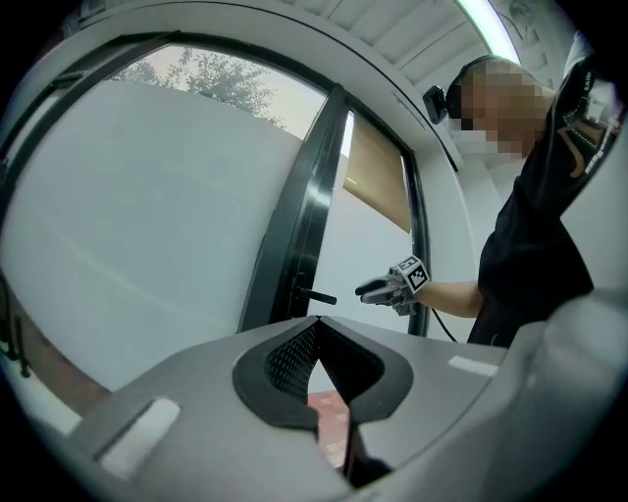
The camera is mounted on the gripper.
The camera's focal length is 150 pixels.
please estimate depth for the spot at pixel (x=381, y=218)
about 0.759 m
please estimate depth for the spot at pixel (x=222, y=262)
about 0.372 m
please estimate depth for the spot at pixel (x=189, y=283)
about 0.319 m
please estimate depth for the spot at pixel (x=387, y=268)
about 0.710 m
please estimate depth for the spot at pixel (x=363, y=164)
about 0.773 m
